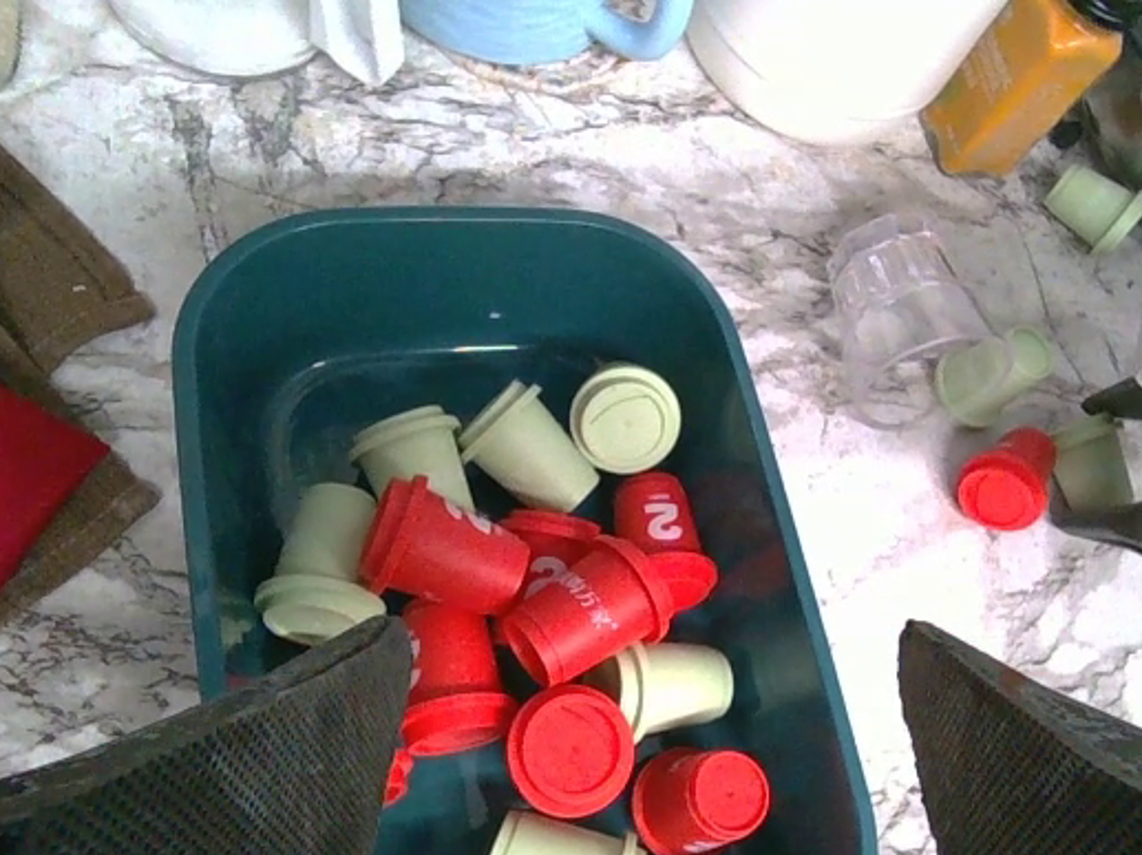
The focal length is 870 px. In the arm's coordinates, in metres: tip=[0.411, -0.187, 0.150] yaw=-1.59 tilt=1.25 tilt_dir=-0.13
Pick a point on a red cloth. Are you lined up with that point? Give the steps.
Red cloth: at (20, 458)
Going straight down, the gripper lands at: (519, 720)
Offset right in the picture ≈ -0.141 m
Offset up in the picture ≈ 0.068 m
Picture right, in the arm's axes = (cos(yaw), sin(yaw)) = (cos(-1.59), sin(-1.59)) = (-0.019, -1.000)
Picture up, in the arm's axes = (-sin(yaw), cos(yaw)) = (1.000, -0.019)
Move = offset right * picture right + offset up * picture up = -0.141 * (-0.019, -1.000) + 0.068 * (1.000, -0.019) = (0.071, 0.140) m
New position = tip + move = (0.411, -0.187) + (0.071, 0.140) = (0.482, -0.047) m
Length of the move = sqrt(0.071^2 + 0.140^2) = 0.157 m
Lined up (within 0.02 m)? 0.157 >= 0.02, so no
